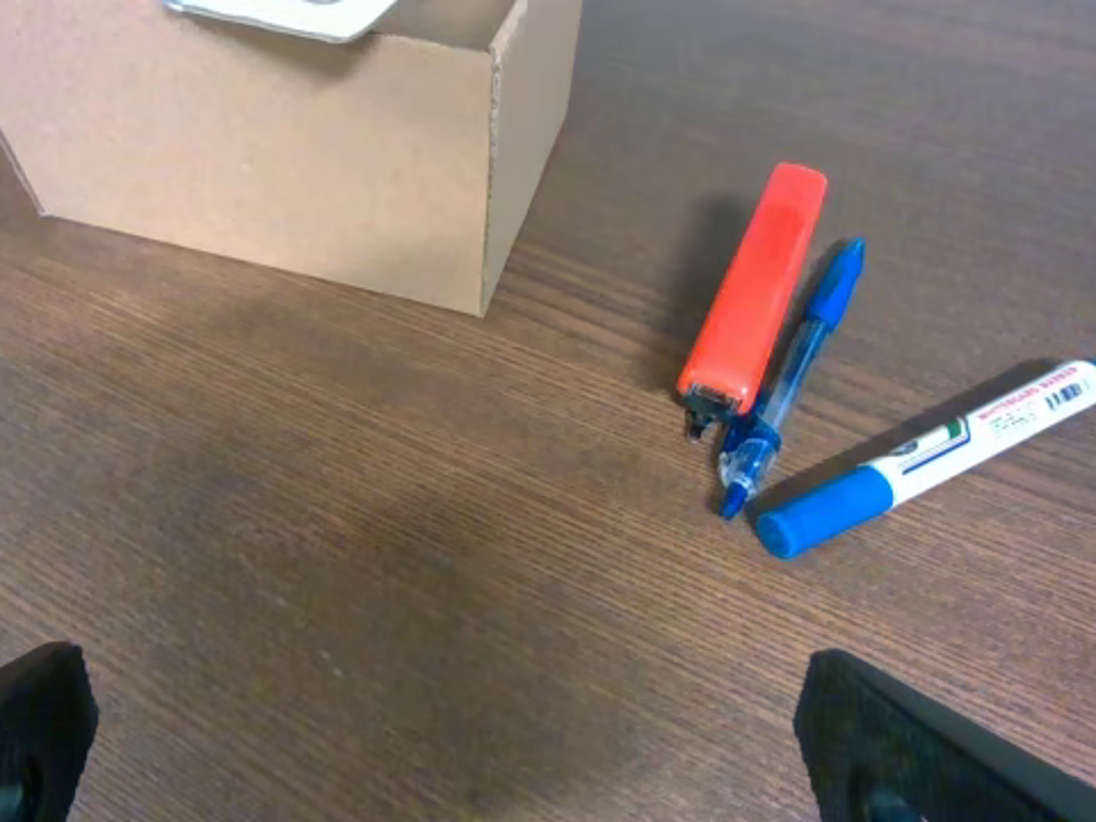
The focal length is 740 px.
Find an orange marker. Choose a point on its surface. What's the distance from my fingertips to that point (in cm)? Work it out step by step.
Where the fingertips would meet: pixel (445, 680), depth ~ 9.5 cm
Orange marker: pixel (720, 377), depth ~ 22.1 cm
Forward = object depth - fingertip depth = 22.1 - 9.5 = 12.6 cm
Right of the fingertips ~ 8.2 cm
Down from the fingertips ~ -4.4 cm
Straight-line distance = sqrt(forward**2 + right**2 + down**2) = sqrt(12.6**2 + 8.2**2 + (-4.4)**2) = 15.7 cm
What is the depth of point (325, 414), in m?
0.247
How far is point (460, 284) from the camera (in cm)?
26.1
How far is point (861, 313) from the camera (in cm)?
27.6
